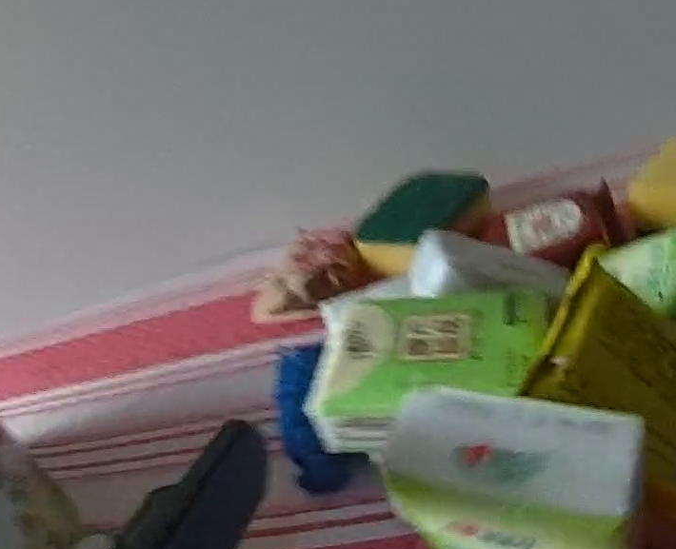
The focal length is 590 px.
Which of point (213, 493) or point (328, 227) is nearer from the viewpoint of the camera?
point (213, 493)

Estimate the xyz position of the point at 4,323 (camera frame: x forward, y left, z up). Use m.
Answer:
(0.418, 0.275, -0.039)

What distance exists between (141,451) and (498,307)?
0.598ft

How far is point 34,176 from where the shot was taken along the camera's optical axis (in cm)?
35.0

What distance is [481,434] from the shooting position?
0.111 meters

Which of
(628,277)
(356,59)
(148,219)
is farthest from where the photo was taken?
(148,219)

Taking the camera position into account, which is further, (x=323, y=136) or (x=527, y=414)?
(x=323, y=136)

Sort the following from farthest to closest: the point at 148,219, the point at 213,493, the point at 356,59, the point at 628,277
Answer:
the point at 148,219, the point at 356,59, the point at 628,277, the point at 213,493

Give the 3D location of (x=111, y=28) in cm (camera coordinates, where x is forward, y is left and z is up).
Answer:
(29.9, 13.8, 13.6)

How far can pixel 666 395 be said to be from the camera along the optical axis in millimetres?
133

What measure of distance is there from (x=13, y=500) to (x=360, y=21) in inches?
10.93

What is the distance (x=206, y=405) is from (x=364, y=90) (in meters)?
0.188

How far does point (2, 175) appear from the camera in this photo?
350 mm

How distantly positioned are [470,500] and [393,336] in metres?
0.079

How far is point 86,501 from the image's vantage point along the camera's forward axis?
243mm

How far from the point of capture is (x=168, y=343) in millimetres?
325

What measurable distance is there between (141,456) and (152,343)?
0.089 metres

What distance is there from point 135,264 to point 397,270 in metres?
0.197

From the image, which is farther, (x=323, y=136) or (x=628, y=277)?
(x=323, y=136)

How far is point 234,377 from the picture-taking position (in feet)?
0.918

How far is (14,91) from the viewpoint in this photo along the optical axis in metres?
0.318

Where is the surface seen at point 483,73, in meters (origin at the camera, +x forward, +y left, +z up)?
(0.310, -0.079, 0.115)

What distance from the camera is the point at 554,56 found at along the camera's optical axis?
0.990ft
